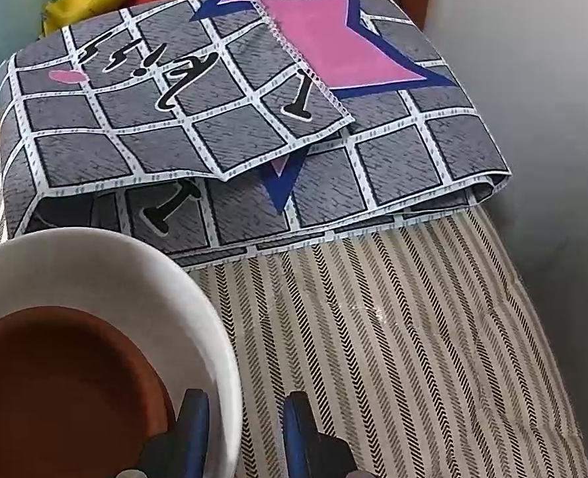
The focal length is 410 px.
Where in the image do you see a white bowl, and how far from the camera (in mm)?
(79, 273), 124 mm

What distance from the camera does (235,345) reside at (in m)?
0.16

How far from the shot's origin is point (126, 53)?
206 mm

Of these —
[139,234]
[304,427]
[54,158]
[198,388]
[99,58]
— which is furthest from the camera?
[99,58]

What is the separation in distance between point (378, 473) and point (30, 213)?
16.1 cm

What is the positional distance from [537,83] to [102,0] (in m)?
0.36

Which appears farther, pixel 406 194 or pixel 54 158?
pixel 406 194

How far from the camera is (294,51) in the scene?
0.21 metres

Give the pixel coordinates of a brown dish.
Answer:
(53,398)

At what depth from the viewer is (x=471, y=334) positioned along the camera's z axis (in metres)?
0.17

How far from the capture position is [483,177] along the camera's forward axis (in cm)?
18.2

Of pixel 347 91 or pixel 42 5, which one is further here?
pixel 42 5

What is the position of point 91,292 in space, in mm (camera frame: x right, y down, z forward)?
(-69, 17, 126)

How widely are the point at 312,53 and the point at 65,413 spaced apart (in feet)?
0.68

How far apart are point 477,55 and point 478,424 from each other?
344mm

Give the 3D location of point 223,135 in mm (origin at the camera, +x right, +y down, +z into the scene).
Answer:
(-33, -51, 192)

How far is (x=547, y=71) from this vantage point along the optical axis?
26.6cm

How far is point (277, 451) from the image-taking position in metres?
0.14

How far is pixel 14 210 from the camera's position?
0.13 m
